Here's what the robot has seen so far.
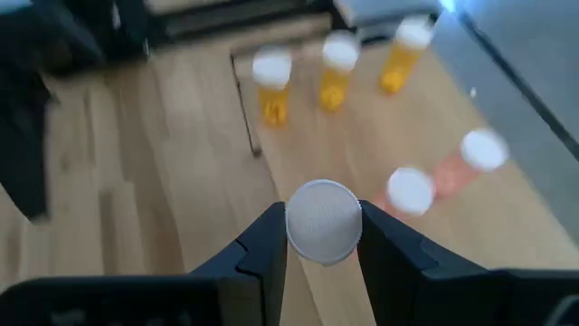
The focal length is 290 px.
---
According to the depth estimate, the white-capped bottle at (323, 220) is ninety-three millimetres from the camera.
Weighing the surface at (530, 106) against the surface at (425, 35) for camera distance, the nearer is the surface at (425, 35).
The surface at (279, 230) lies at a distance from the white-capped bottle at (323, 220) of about seventeen millimetres.
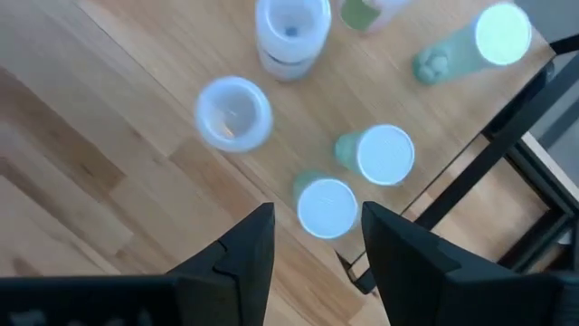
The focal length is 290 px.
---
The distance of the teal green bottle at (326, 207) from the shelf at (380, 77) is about one hundred one millimetres.
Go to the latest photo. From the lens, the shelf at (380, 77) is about one hundred eighty-five millimetres away.
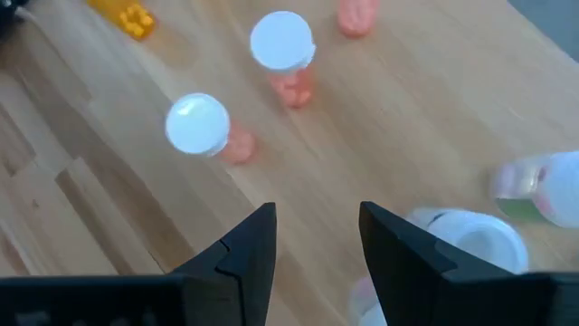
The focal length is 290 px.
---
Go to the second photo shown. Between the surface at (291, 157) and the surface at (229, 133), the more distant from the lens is the surface at (291, 157).
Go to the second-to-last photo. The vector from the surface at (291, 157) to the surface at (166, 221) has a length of two hundred eleven millimetres.
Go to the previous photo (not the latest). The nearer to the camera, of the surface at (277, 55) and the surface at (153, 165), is the surface at (277, 55).
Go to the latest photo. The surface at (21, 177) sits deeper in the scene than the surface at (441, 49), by one hundred eighty-six millimetres.
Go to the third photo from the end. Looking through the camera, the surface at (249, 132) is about four hundred twelve millimetres away.
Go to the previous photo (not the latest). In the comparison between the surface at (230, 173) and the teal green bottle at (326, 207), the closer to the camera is the teal green bottle at (326, 207).
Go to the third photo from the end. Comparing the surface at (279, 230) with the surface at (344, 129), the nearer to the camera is the surface at (279, 230).
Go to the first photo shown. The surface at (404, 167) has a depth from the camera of two hundred thirty-seven millimetres.
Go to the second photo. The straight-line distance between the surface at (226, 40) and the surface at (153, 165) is one hundred ninety-eight millimetres.
